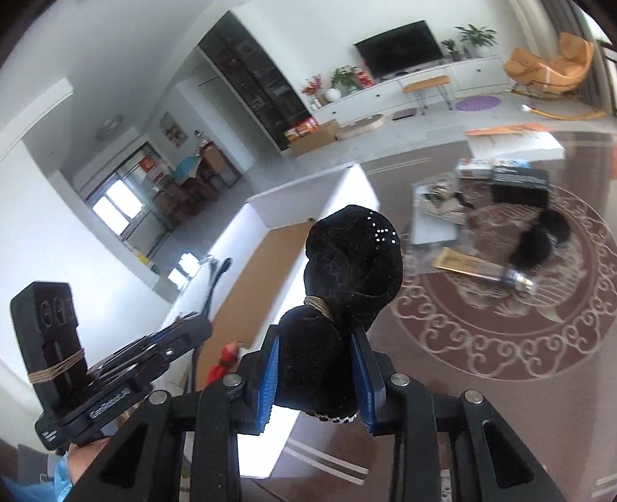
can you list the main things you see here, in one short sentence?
there's a tv on a white cabinet, some plants, a tan rocking chair, a patterned brown table, a black box, a white open box and a soft black item in a gripper.

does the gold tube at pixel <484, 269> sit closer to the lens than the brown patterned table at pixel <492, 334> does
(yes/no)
no

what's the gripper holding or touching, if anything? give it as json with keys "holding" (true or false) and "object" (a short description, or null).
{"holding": true, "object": "soft black fuzzy item with a tan band around it"}

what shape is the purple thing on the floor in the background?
a flat oval

